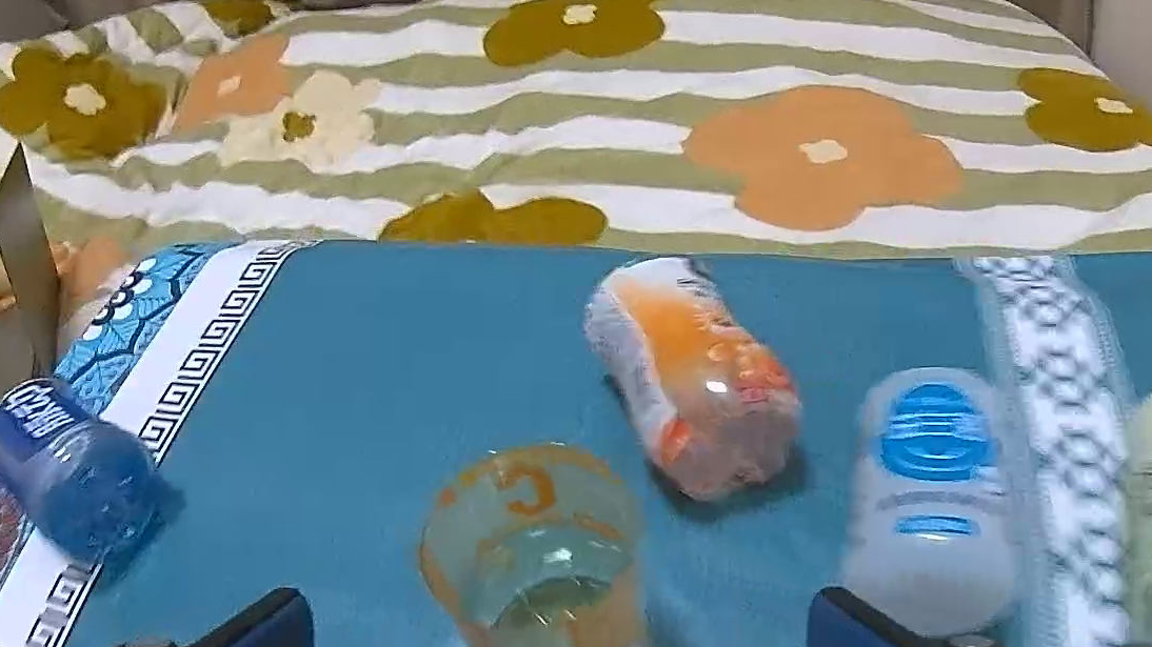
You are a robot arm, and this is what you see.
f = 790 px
- If I add a logo on one half, which half makes it overlap the part of the teal cloth located at (385, 354), right or left?
= left
- Pushing it toward the image centre, which direction does the white-blue bottle located at (928, 490) go: right or left?
= left
- To move the white-blue bottle located at (928, 490) onto the spot of the orange bottle located at (691, 386) by the shortest path, which way does it go in the image, right or left?
= left
